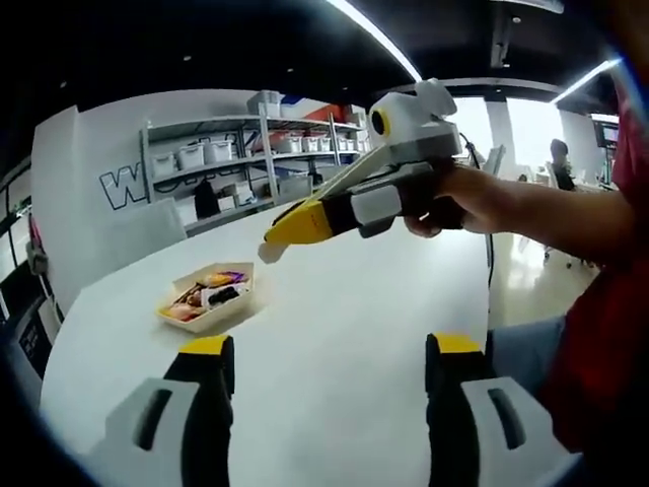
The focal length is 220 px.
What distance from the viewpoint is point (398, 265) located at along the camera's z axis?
1.227ft

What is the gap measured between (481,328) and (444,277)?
125 millimetres

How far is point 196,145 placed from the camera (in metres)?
1.736

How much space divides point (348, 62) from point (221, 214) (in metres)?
3.285

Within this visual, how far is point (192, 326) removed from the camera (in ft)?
0.771

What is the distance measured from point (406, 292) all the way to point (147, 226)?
3.867 feet

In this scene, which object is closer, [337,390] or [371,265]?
[337,390]

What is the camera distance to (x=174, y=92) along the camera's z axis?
5.769 feet

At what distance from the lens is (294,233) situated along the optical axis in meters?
0.151

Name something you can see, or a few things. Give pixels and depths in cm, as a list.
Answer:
- shallow paper tray (208,296): 30.0 cm

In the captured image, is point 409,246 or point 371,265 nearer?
point 371,265

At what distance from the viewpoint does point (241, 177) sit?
272.3 cm

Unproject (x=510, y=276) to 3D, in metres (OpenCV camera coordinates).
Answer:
(1.576, 0.286, 1.336)

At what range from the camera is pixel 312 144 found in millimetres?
3130

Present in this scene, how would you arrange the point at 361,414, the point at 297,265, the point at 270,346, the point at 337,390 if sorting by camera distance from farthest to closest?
the point at 297,265
the point at 270,346
the point at 337,390
the point at 361,414

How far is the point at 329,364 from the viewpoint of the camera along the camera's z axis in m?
0.194

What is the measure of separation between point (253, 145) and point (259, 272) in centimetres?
294.1

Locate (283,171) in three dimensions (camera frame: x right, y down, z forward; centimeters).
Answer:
(-69.7, -110.7, 315.2)
